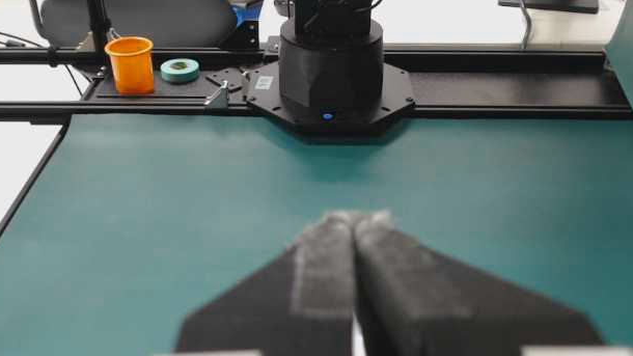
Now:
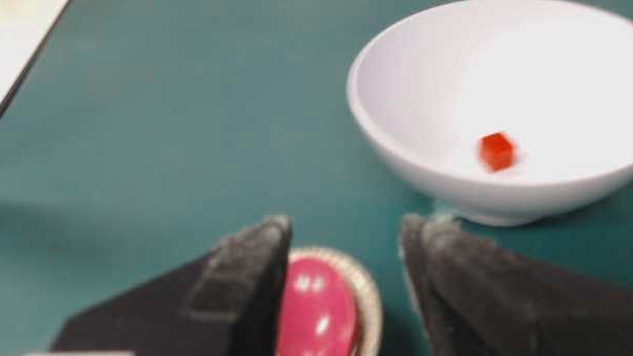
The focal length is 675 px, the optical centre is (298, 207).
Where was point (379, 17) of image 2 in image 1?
[283, 234]
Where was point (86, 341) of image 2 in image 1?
on the gripper
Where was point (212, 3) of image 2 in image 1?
[142, 204]
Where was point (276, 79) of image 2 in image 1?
[191, 291]
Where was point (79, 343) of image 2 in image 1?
on the gripper
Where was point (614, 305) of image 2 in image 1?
on the gripper
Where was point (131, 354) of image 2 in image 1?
on the gripper
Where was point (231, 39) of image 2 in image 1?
[156, 245]
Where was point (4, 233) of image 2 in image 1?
out of view
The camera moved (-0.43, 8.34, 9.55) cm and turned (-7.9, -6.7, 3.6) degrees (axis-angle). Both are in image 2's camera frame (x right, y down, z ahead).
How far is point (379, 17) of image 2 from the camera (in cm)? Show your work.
Same point in image 1: (283, 234)
Lens distortion: small
Corrected for the turn = (283, 234) rotated by (7.9, 6.7, -3.6) degrees = (361, 139)
Shift in y = 139 - 17 = 122 px
Pixels from centre = 139 - 207 = -68 px
Depth = (focal length * move down - pixels from centre * move ahead) / shift = (675 * 8.34 - (-68) * 9.55) / 122 = (5629.5 - (-649.4)) / 122 = 6278.9 / 122 = 51.5 cm
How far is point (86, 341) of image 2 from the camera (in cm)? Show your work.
Same point in image 1: it moves with the camera, so can't triangulate
Depth by eye ≈ 8.2 cm
